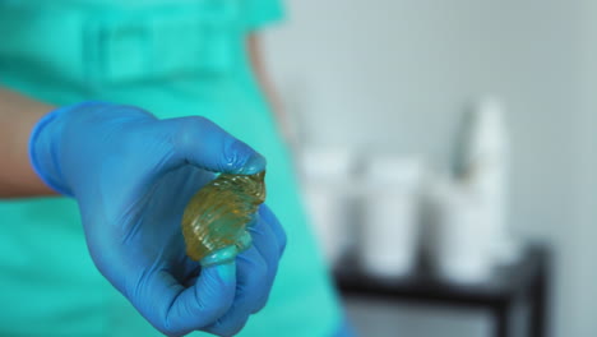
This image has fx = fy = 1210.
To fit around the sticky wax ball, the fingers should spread 3.3cm.
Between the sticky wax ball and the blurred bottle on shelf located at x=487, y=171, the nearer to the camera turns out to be the sticky wax ball.
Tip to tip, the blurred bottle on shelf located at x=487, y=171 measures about 23.6cm.
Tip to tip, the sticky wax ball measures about 5.1cm.
